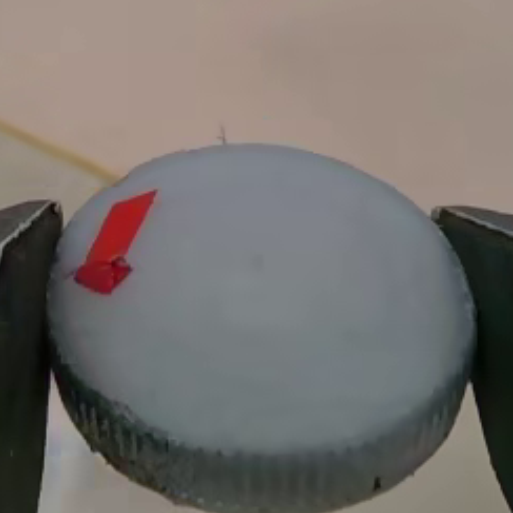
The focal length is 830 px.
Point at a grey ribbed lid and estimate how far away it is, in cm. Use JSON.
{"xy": [263, 362], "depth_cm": 8.0}
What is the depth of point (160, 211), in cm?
9.7
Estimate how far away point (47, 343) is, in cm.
8.7
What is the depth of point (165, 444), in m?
0.075
